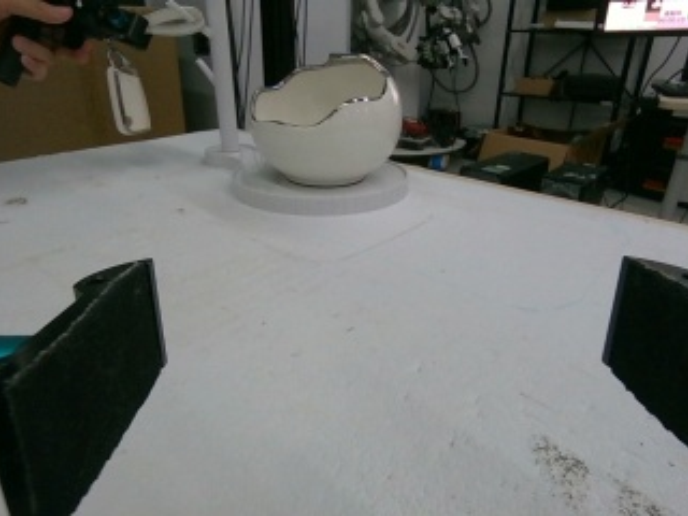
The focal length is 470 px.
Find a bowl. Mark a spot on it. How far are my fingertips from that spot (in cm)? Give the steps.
Where the fingertips would meet: pixel (369, 284), depth ≈ 11.2 cm
Bowl: pixel (332, 147), depth ≈ 36.9 cm
Ahead = object depth - fingertip depth = 36.9 - 11.2 = 25.7 cm
Right of the fingertips ≈ -0.9 cm
Down from the fingertips ≈ -9.3 cm
Distance = √(ahead² + right² + down²) = √(25.7² + (-0.9)² + (-9.3)²) = 27.3 cm
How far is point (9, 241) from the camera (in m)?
0.335
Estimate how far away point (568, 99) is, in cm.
276.9
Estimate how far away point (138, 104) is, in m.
0.471
